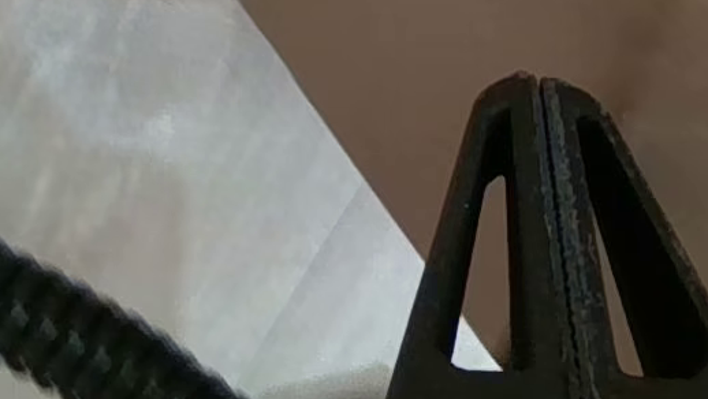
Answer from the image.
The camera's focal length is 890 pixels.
Prompt: What's the camera's distance to the spot at (x=339, y=252)? Tell me briefly.
Response: The scene depth at the spot at (x=339, y=252) is 33.8 cm.

Prompt: Estimate the distance from the camera to the spot at (x=366, y=33). Tell me briefly.
Response: The depth of the spot at (x=366, y=33) is 18.1 cm.

Prompt: If you measured straight from the spot at (x=70, y=193) to the spot at (x=323, y=325) with a ruler, what would you get? Answer in a sentence.
Response: The actual distance between the spot at (x=70, y=193) and the spot at (x=323, y=325) is close to 14.4 cm.

Prompt: From where the camera sits, does the spot at (x=152, y=17) lie nearer than the spot at (x=323, y=325)? Return a boolean.
Response: true

Prompt: farther from camera: the spot at (x=70, y=193) or the spot at (x=15, y=272)? Answer in a sentence.
Response: Between the spot at (x=70, y=193) and the spot at (x=15, y=272), the more distant from the lens is the spot at (x=70, y=193).

